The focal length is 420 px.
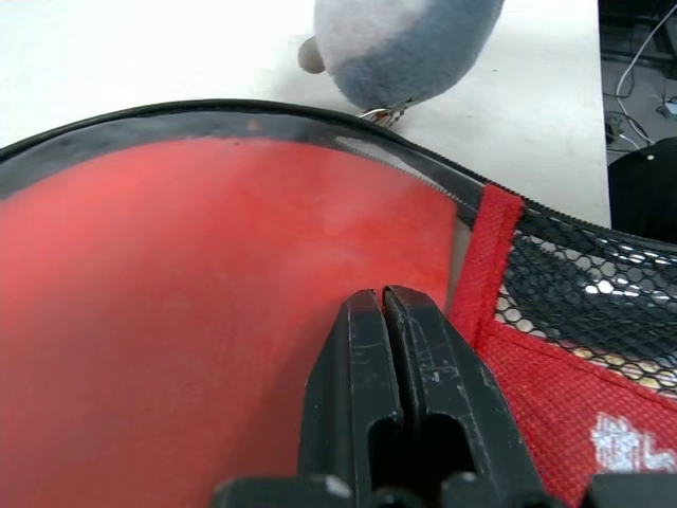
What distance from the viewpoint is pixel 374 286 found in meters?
0.11

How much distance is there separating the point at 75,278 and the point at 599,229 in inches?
5.58

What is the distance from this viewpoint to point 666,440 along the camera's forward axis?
8.6 cm

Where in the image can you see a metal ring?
[378,112]

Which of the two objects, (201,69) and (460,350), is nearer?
(460,350)

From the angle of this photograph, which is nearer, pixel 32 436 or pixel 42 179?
pixel 32 436

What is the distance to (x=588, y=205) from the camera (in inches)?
6.26

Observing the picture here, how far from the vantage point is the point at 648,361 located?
3.86 inches

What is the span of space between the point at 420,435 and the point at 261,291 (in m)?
0.06

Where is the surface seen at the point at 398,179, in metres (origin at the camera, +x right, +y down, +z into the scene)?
(0.019, -0.024, 0.128)

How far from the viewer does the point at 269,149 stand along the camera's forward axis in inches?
5.21

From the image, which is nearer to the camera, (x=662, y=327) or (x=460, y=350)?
(x=460, y=350)

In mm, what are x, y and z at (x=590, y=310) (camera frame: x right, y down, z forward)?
(66, 14, 107)

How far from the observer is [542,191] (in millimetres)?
163

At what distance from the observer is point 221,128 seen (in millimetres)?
137

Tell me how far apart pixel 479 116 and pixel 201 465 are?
179mm

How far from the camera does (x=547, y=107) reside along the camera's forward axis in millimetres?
202

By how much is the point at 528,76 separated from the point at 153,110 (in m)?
0.19
